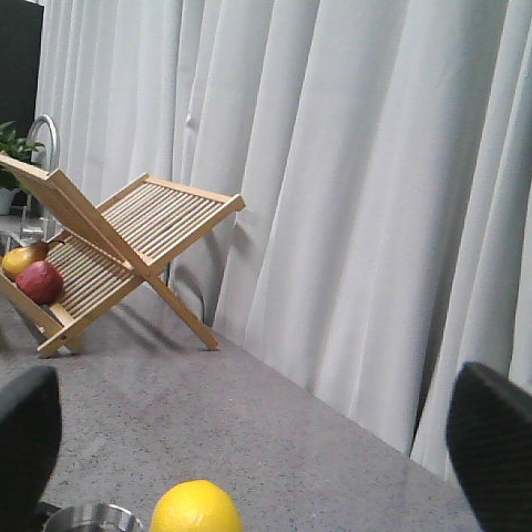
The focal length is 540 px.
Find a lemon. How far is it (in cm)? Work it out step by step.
Location: (195, 507)
Opposite edges: (156, 505), (234, 505)
Apparent span = 234 - 156 = 78 px
Real span ≈ 5.6 cm
Distance = focal length · real span / apparent span = 540 · 5.6 / 78 = 38.8 cm
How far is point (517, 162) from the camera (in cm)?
57.1
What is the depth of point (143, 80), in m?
1.34
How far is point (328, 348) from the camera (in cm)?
83.1
